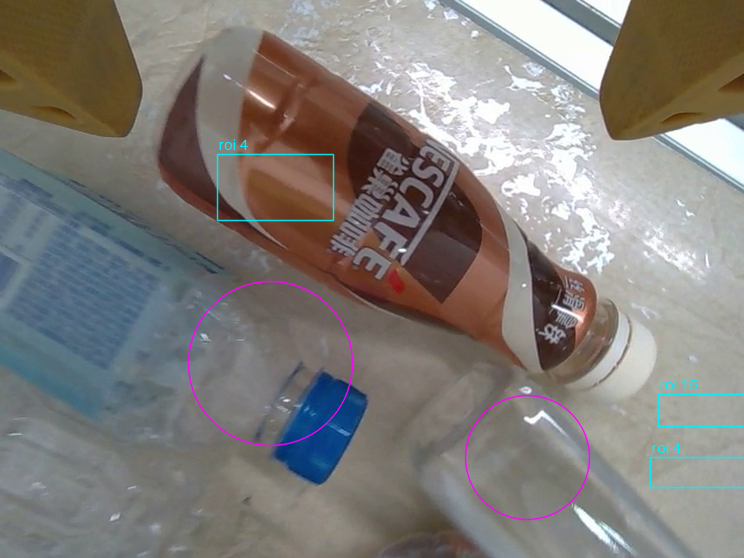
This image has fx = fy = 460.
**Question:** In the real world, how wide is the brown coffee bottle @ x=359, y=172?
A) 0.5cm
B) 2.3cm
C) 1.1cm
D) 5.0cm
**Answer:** D

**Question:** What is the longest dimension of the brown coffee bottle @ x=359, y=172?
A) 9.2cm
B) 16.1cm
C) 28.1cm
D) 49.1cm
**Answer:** B

